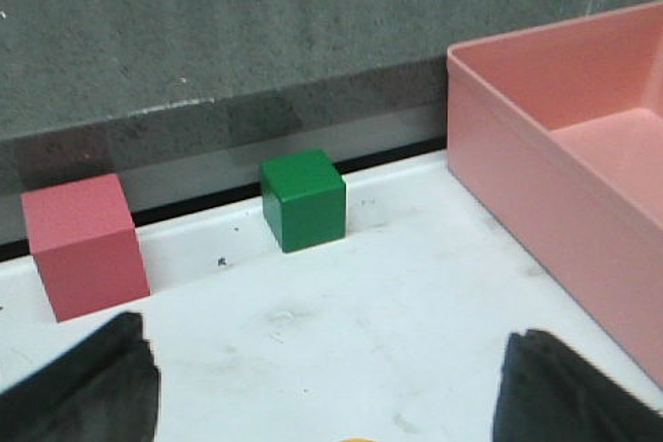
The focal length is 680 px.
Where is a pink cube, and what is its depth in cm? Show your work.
Pixel: (81, 228)
Edges: (68, 183), (100, 308)
Size in pixels = sqrt((100 - 68)^2 + (308 - 183)^2) = 129 px
True size ≈ 8.3 cm
Depth = focal length * true size / size in pixels = 680 * 8.3 / 129 = 43.8 cm
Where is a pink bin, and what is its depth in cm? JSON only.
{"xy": [619, 135], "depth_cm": 60.6}
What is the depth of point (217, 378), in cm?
40.3
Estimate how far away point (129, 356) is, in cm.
9.8
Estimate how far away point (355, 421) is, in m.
0.38
